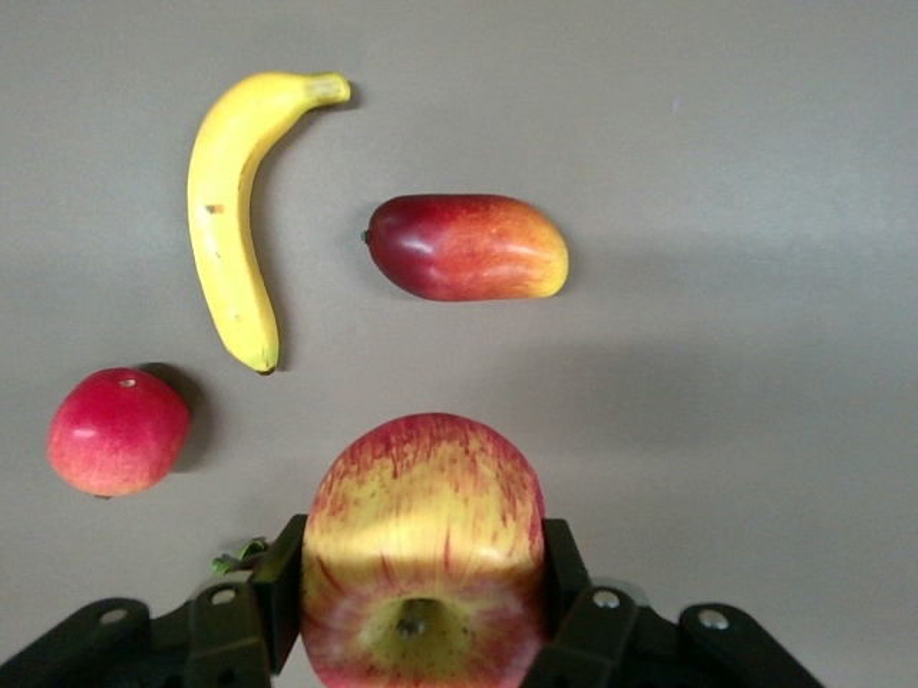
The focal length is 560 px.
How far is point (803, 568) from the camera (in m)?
0.406
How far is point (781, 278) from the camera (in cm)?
36.7
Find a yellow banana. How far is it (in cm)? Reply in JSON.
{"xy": [250, 118], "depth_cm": 32.2}
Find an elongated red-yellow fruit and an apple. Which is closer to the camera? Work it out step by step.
Elongated red-yellow fruit: at (451, 247), depth ≈ 31.2 cm
Apple: at (425, 545), depth ≈ 12.2 cm
Compare the depths: 12.2 < 31.2
Closer: apple
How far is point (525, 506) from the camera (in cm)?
13.7
